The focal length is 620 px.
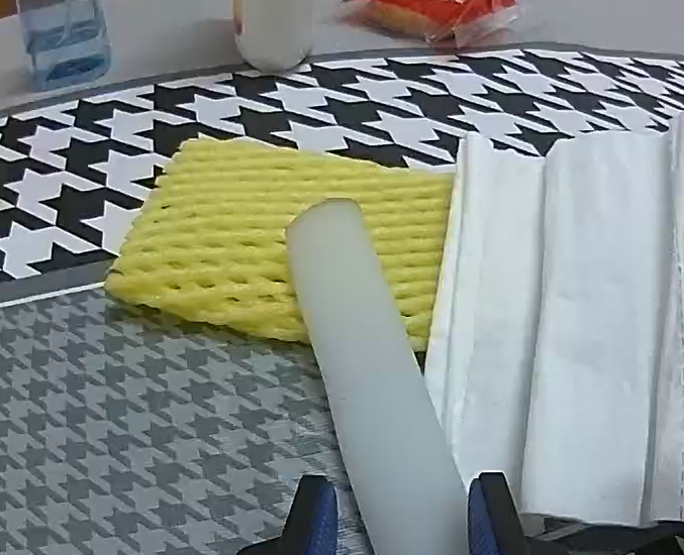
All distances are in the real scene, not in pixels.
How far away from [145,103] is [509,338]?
191 millimetres

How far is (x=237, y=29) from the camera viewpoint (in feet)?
0.863

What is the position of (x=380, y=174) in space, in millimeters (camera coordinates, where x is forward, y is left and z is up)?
(190, -12, 32)

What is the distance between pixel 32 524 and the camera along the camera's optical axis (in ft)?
0.408

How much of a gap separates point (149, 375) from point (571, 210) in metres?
0.118

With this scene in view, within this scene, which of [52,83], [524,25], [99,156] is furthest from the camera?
[524,25]

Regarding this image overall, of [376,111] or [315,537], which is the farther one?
[376,111]

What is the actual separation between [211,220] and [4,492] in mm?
92

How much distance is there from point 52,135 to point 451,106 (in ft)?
0.556

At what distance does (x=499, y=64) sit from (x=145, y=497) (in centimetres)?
24.9

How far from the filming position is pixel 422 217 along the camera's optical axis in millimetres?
176

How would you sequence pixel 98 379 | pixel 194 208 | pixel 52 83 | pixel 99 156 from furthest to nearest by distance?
pixel 52 83 > pixel 99 156 > pixel 194 208 > pixel 98 379

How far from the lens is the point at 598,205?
5.99 inches

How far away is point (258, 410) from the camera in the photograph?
0.148 meters

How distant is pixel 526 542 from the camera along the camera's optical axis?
90 mm

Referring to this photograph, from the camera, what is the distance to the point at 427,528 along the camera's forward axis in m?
0.118

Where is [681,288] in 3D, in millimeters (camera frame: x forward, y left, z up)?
(129, -78, -1)

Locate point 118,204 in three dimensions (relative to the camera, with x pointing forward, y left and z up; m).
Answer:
(0.205, 0.077, 0.026)

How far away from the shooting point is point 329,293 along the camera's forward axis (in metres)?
0.150

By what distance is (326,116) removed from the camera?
0.245 meters

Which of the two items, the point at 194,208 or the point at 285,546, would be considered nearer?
the point at 285,546

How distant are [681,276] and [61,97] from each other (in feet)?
0.872

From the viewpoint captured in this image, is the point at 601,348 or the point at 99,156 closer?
the point at 601,348
